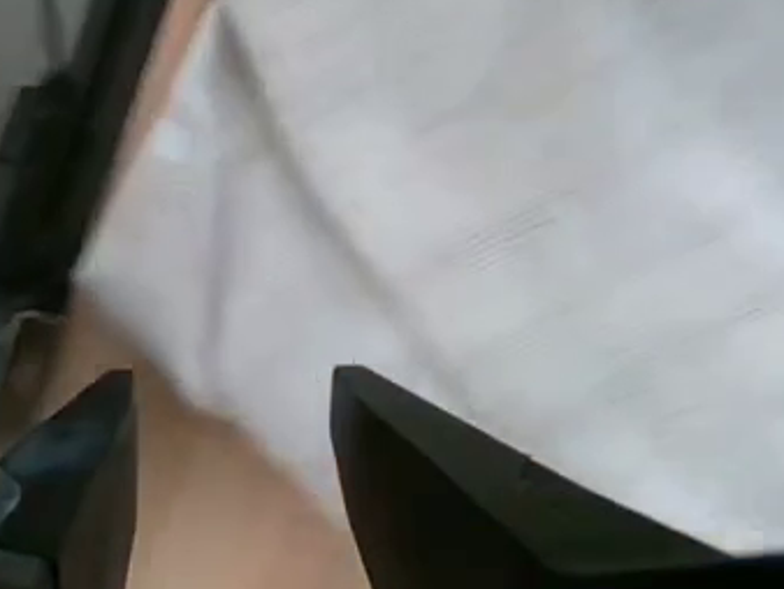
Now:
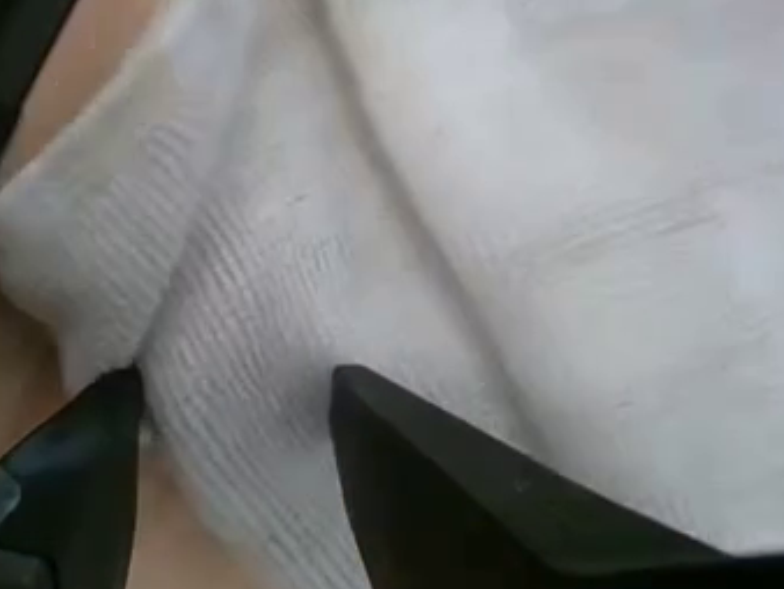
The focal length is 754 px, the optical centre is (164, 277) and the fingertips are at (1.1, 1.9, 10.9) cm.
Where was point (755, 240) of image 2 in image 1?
[579, 233]
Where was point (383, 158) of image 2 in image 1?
[329, 224]
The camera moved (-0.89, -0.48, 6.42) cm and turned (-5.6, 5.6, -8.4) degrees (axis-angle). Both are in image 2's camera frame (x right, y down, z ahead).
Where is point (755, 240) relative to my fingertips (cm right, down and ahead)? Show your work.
In image 1: (579, 233)
Lens distortion: small
Without the rotation = (579, 233) rotated by (5.6, -5.6, 8.4) degrees = (497, 216)
Shift in x = 497 − 755 = -258 px
Pixels from centre = 497 − 164 = 333 px
Depth = (focal length × move right − pixels from centre × move ahead) ÷ shift = (754 × (-0.89) − 333 × 6.42) ÷ (-258) = (-671.06 − 2137.86) ÷ (-258) = -2808.92 ÷ (-258) = 10.9 cm
Right of the camera ≈ 8.7 cm
Down from the camera ≈ -0.5 cm
From the fingertips = (right, down, depth) − fingertips = (8.7, -0.5, 10.9) − (1.1, 1.9, 10.9) = (7.6, -2.4, 0.0) cm
Between the fingers? no
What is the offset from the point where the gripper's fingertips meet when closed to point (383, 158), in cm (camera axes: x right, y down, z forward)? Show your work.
In image 1: (329, 224)
Lens distortion: small
Without the rotation = (329, 224) rotated by (5.6, -5.6, 8.4) degrees = (266, 170)
Shift in x = 266 − 383 = -117 px
Pixels from centre = 266 − 164 = 102 px
Depth = (focal length × move right − pixels from centre × move ahead) ÷ shift = (754 × (-0.89) − 102 × 6.42) ÷ (-117) = (-671.06 − 654.84) ÷ (-117) = -1325.9 ÷ (-117) = 11.3 cm
Right of the camera = (x − centre x) × depth ÷ focal length = (383 − 164) × 11.3 ÷ 754 = 3.3 cm
Down from the camera = (y − centre y) × depth ÷ focal length = (158 − 277) × 11.3 ÷ 754 = -1.8 cm
From the fingertips = (right, down, depth) − fingertips = (3.3, -1.8, 11.3) − (1.1, 1.9, 10.9) = (2.2, -3.7, 0.4) cm
Between the fingers? no
